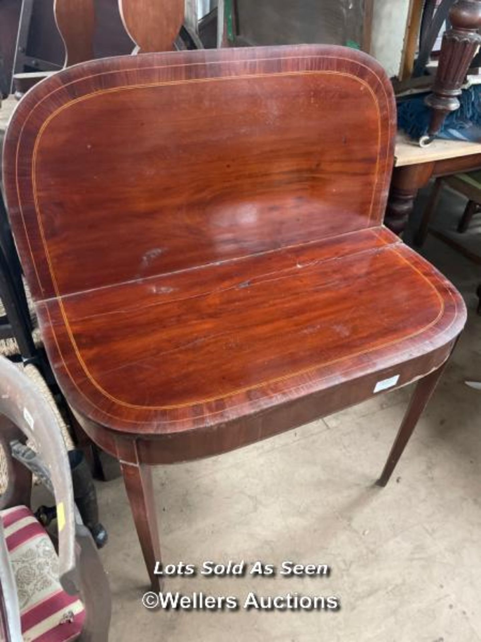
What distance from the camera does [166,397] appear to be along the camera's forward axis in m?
0.79

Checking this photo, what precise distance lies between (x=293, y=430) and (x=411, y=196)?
77 centimetres

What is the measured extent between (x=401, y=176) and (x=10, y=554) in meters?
1.19

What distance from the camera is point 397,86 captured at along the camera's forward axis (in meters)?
1.34

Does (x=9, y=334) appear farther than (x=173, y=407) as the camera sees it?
Yes

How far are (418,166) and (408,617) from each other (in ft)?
3.58

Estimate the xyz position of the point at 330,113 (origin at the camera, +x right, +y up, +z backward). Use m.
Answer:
(0.19, 0.44, -1.03)

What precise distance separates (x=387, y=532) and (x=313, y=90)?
1099 mm

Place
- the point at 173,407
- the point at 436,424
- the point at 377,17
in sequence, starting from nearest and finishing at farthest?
the point at 173,407 < the point at 377,17 < the point at 436,424

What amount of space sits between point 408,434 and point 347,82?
0.85 metres

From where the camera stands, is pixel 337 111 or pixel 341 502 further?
pixel 341 502

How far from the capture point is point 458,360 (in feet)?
5.91

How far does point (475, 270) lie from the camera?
2.22m

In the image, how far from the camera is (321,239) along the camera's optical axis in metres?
1.17

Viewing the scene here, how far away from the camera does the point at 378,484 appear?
4.60ft

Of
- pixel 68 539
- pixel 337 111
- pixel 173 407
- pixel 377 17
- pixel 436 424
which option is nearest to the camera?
pixel 68 539

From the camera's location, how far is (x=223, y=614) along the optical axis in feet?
3.78

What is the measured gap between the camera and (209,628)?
113 cm

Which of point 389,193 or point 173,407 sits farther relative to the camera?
point 389,193

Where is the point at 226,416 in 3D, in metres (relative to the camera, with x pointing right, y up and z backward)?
(-0.02, -0.15, -0.78)

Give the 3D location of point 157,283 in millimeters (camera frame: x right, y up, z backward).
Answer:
(-172, 77, -1015)

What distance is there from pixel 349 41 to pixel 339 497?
4.05 ft

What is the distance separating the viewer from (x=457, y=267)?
224 centimetres
